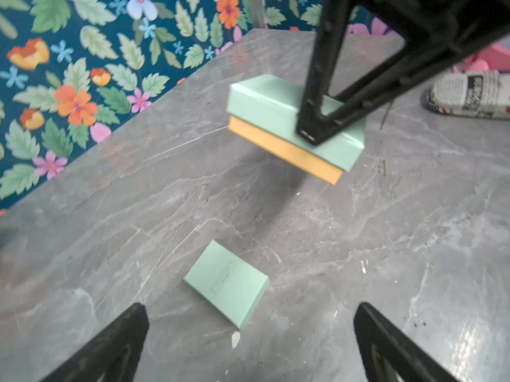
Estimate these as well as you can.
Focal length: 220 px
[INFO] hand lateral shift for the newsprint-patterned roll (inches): right by 12
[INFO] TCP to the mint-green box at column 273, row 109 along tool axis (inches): 3
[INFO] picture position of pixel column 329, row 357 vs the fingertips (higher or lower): lower
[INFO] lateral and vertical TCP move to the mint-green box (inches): right by 0; up by 3
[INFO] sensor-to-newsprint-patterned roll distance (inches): 11
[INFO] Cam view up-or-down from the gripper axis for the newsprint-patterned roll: up
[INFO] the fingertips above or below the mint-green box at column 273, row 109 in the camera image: below
